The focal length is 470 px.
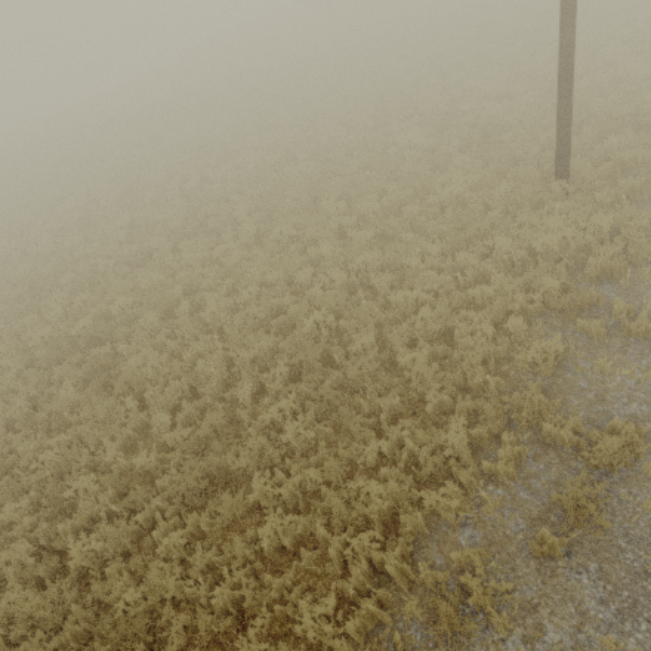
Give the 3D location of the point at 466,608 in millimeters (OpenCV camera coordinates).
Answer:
(1317, 2691, 4840)

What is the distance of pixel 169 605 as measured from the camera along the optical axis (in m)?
5.99

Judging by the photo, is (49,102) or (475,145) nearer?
(475,145)

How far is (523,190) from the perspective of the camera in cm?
1079

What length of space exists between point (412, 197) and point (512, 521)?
28.8 ft

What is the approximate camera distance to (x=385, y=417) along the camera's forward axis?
24.4 feet

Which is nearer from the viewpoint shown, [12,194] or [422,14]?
[12,194]

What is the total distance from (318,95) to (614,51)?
35.3 ft

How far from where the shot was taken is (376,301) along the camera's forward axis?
32.3 feet

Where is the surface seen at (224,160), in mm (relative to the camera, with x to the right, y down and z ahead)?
(-4191, -6773, 18704)

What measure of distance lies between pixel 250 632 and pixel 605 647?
3.47 m

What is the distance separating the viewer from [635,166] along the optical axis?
10.6 meters

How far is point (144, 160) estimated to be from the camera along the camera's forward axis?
21.1 m

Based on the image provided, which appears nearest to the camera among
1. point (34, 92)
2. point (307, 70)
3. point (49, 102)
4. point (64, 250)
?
point (64, 250)

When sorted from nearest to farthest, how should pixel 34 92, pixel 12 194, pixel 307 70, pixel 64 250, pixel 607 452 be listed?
pixel 607 452 < pixel 64 250 < pixel 12 194 < pixel 307 70 < pixel 34 92

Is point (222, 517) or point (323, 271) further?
point (323, 271)

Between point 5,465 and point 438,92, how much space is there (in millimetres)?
17985

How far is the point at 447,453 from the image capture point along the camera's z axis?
20.9 feet

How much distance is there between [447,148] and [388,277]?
622cm

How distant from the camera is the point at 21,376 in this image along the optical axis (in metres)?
10.7

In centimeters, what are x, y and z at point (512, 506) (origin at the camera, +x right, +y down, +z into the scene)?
(220, 215, 605)

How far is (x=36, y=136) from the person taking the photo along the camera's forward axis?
104ft

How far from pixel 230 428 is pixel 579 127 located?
12439 millimetres
